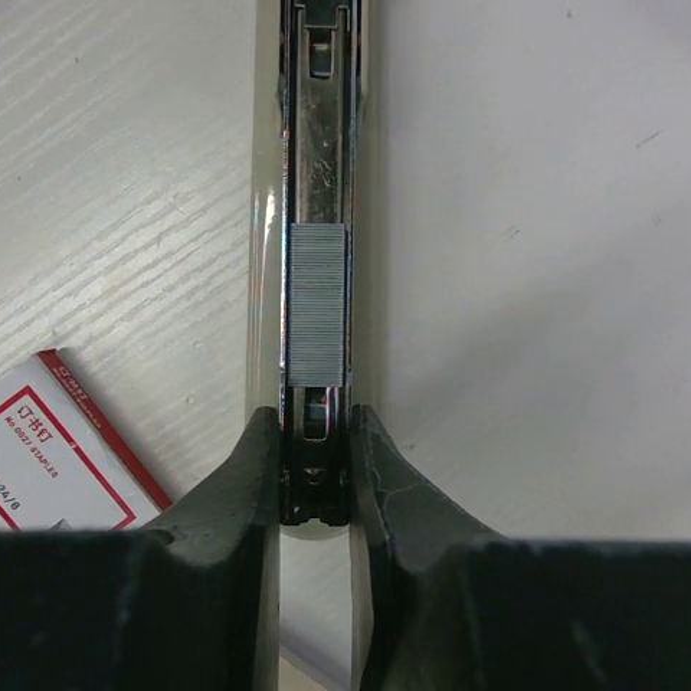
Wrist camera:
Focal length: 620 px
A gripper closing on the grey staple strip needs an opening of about 1.2 centimeters.
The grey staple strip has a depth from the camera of 13.4 centimeters.
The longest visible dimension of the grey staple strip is 3.5 centimeters.
